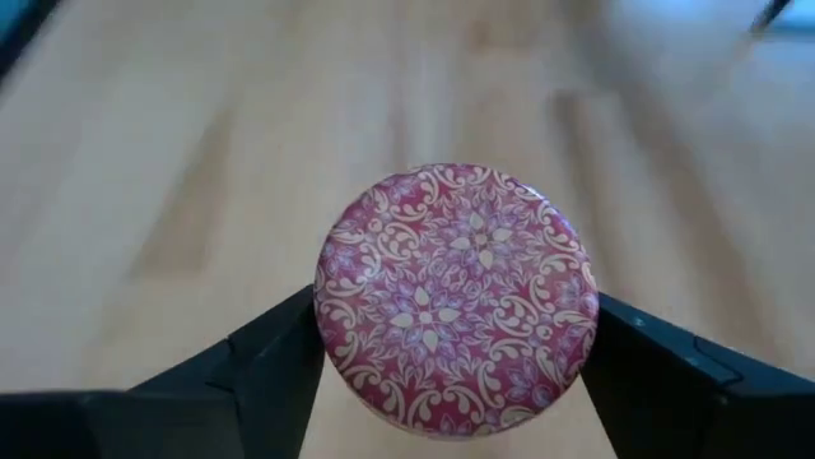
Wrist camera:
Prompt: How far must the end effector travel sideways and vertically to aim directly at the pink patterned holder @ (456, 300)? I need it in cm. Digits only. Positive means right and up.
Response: -0.3, +1.3

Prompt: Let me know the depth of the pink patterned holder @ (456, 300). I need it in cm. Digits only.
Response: 8.4

